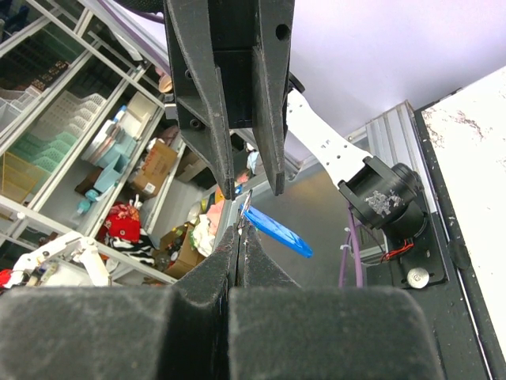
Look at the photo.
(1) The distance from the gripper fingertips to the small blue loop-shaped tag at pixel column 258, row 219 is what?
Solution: 1.3 centimetres
